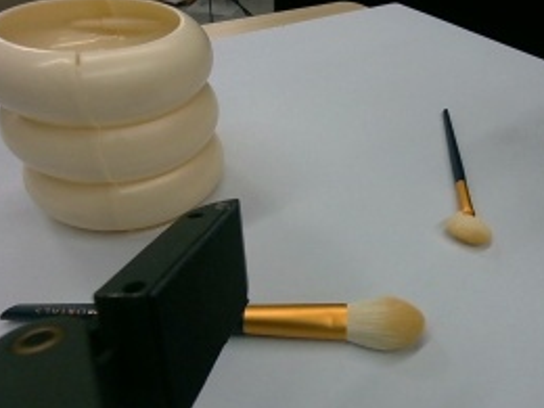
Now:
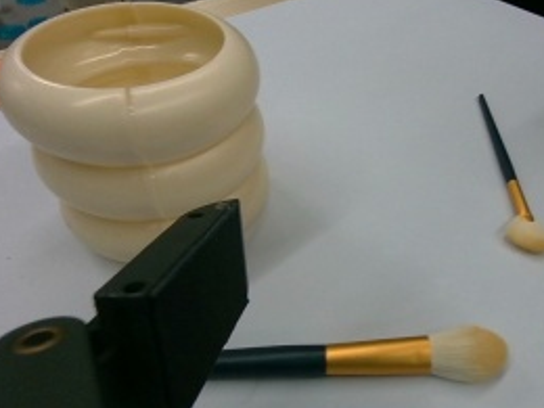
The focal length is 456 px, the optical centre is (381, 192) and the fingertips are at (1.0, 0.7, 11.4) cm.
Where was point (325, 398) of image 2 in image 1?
[239, 356]
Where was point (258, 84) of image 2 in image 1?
[211, 66]
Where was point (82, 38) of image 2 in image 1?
[61, 26]
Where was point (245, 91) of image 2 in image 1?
[196, 69]
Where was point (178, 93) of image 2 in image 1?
[127, 62]
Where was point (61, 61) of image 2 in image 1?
[37, 42]
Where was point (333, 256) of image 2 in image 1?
[275, 235]
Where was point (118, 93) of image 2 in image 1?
[70, 56]
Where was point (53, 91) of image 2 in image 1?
[16, 53]
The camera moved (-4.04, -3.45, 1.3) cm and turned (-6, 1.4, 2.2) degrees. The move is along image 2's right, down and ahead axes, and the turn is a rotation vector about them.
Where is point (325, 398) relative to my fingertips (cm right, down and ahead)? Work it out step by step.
Match in image 1: (239, 356)
Lens distortion: small
Without the rotation = (239, 356) rotated by (6, -1.4, -2.2) degrees = (237, 310)
Parallax in x = 237 - 325 = -88 px
Pixels from centre = 237 - 381 = -144 px
Depth = (focal length × move right - pixels from centre × move ahead) / parallax = (456 × (-4.04) - (-144) × 1.3) / (-88) = (-1842.24 - (-187.2)) / (-88) = -1655.04 / (-88) = 18.8 cm
Right of the camera = (x - centre x) × depth / focal length = (325 - 381) × 18.8 / 456 = -2.3 cm
Down from the camera = (y - centre y) × depth / focal length = (398 - 192) × 18.8 / 456 = 8.5 cm
Offset = (right, down, depth) - fingertips = (-2.3, 8.5, 18.8) - (1.0, 0.7, 11.4) = (-3.3, 7.8, 7.4) cm
Between the fingers? no
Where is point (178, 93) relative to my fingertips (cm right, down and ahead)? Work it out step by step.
Match in image 1: (127, 62)
Lens distortion: small
Without the rotation = (127, 62) rotated by (6, -1.4, -2.2) degrees = (97, 17)
Parallax in x = 97 - 178 = -81 px
Pixels from centre = 97 - 381 = -284 px
Depth = (focal length × move right - pixels from centre × move ahead) / parallax = (456 × (-4.04) - (-284) × 1.3) / (-81) = (-1842.24 - (-369.2)) / (-81) = -1473.04 / (-81) = 18.2 cm
Right of the camera = (x - centre x) × depth / focal length = (178 - 381) × 18.2 / 456 = -8.1 cm
Down from the camera = (y - centre y) × depth / focal length = (93 - 192) × 18.2 / 456 = -4.0 cm
Offset = (right, down, depth) - fingertips = (-8.1, -4.0, 18.2) - (1.0, 0.7, 11.4) = (-9.1, -4.7, 6.8) cm
Between the fingers? no
